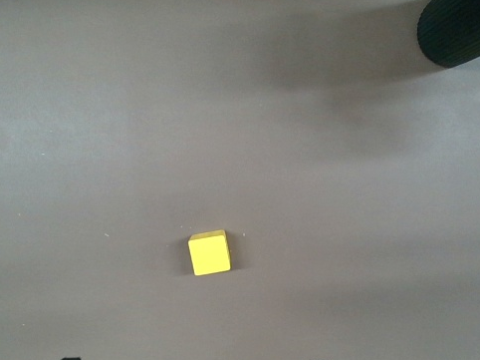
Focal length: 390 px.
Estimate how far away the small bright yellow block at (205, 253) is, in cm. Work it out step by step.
True size ≈ 5.1 cm
Edge pixels: (191, 256), (228, 249)
Apparent size = √((228 − 191)² + (256 − 249)²) = 38 px
Depth = focal length × true size ÷ apparent size = 390 × 5.1 ÷ 38 = 52.3 cm
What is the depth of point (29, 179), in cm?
55.2
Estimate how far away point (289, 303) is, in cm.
58.0
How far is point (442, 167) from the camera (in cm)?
54.6
